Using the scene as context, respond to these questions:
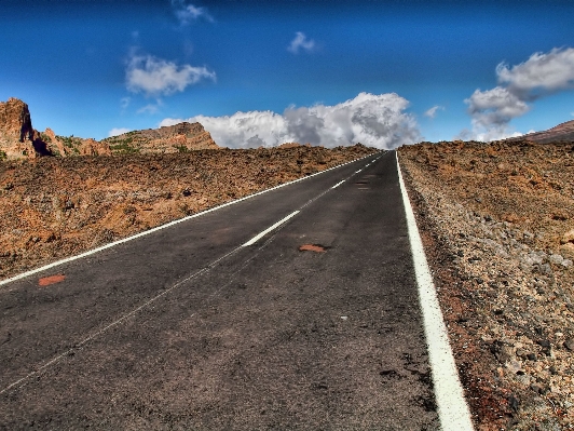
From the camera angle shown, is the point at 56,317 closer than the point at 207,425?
No

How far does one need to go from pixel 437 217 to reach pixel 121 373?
7604 millimetres

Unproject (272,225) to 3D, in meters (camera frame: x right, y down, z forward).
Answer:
(-0.33, 0.22, 8.60)

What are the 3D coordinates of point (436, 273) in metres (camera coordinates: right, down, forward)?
(1.93, 0.76, 5.00)

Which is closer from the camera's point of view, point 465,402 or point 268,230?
point 465,402

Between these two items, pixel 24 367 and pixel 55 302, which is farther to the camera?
pixel 55 302

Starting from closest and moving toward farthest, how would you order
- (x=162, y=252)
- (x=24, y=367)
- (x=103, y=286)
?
(x=24, y=367)
(x=103, y=286)
(x=162, y=252)

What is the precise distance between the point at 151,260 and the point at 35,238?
5.17m

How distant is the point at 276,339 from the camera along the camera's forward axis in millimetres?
3454

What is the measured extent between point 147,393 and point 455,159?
30020mm

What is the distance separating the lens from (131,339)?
11.6 feet

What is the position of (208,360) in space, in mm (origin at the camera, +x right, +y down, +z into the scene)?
(-643, 1188, 3156)

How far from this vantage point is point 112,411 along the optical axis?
2578 mm

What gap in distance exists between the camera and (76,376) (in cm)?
299

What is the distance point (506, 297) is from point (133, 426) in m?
3.94

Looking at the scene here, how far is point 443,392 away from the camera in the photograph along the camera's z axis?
2.62 metres

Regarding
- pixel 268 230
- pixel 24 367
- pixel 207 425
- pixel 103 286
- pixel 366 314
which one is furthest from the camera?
pixel 268 230

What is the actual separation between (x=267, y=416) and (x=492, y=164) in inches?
1037

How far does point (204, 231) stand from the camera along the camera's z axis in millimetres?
8131

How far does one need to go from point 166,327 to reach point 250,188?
14.3m

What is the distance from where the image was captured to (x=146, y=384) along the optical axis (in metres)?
2.85

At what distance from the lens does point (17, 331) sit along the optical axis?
3823 mm

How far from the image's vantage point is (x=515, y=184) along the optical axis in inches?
714
